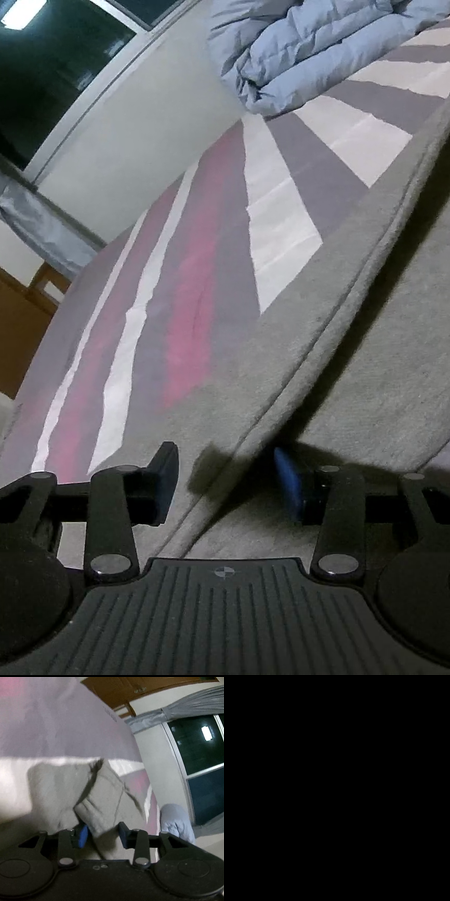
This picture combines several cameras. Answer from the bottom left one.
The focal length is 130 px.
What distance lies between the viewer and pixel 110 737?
0.399 metres

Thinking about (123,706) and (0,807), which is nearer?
(0,807)

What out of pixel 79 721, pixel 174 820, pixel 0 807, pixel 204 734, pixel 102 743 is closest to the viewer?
pixel 0 807

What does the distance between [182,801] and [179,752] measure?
26.07 inches

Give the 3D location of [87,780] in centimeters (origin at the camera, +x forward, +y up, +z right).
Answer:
(18.7, 1.2, -3.7)

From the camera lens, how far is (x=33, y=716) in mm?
122

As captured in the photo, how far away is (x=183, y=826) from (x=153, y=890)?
915 mm

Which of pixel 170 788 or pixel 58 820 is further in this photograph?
pixel 170 788

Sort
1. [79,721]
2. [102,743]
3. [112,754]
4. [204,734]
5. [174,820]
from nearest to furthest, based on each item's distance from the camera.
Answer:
[79,721] → [102,743] → [112,754] → [174,820] → [204,734]

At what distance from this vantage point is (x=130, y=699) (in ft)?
4.633

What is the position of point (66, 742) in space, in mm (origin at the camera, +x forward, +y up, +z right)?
(177, 71, -68)

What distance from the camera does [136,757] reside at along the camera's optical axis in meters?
0.825

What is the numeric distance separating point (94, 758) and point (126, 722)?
1429 millimetres

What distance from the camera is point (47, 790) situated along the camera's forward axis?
12.0 centimetres

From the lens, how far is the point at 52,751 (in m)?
0.144

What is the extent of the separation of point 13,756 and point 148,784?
0.955 meters

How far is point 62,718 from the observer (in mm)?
185

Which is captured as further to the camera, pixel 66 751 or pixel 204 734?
pixel 204 734

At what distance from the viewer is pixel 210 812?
151.6cm

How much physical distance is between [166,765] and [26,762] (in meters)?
1.665

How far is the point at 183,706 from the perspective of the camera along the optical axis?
3.797ft

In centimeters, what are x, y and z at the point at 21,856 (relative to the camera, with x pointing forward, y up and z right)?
(5.1, -3.8, -5.1)

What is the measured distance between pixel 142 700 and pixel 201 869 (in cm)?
184.9
